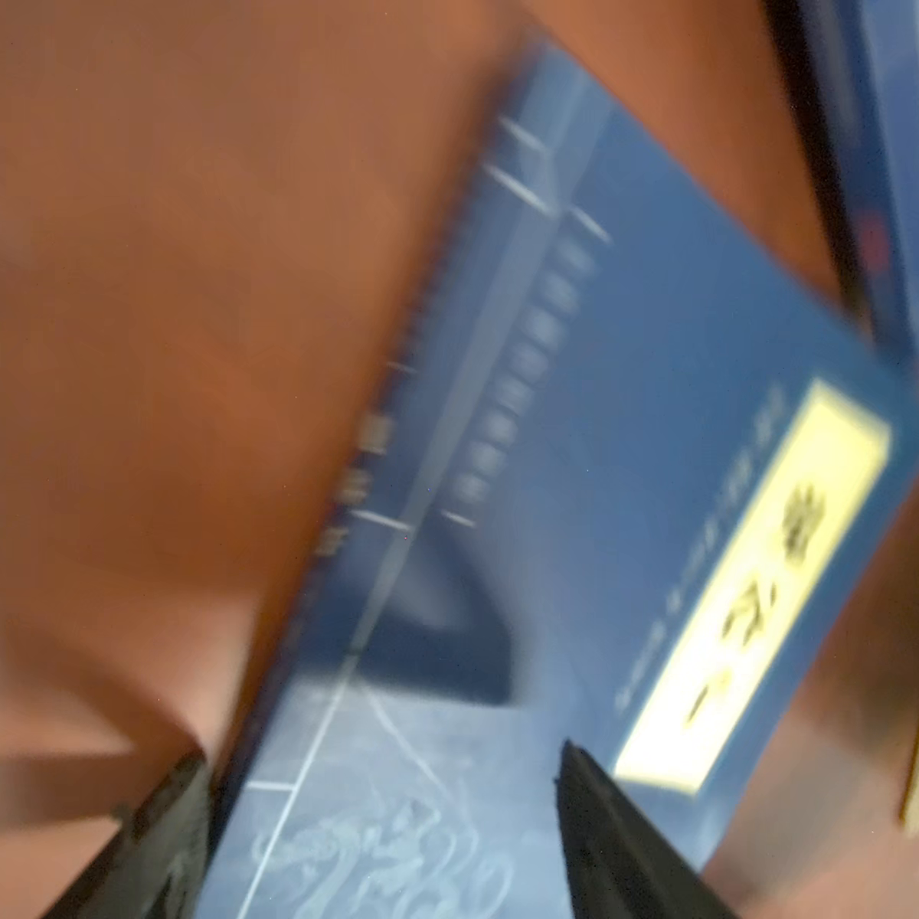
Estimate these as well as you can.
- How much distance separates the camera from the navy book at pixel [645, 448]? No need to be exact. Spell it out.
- ten centimetres
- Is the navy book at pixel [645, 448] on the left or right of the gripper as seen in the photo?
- right
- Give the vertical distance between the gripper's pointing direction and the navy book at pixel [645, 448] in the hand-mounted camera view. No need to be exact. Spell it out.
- five centimetres up
